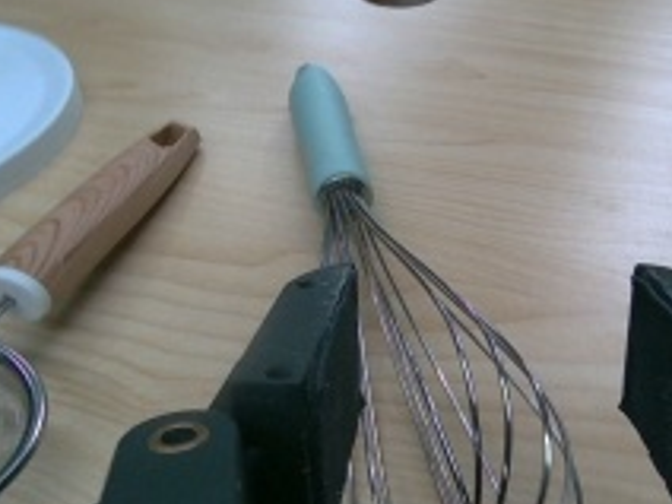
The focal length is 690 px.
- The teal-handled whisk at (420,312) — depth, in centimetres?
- 22.3 centimetres.
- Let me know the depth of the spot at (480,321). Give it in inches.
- 8.2 inches.
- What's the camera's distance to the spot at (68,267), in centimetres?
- 22.3 centimetres.
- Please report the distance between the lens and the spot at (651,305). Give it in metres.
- 0.088 metres.
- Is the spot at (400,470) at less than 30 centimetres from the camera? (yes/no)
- Yes.
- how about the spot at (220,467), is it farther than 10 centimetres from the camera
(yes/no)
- No.
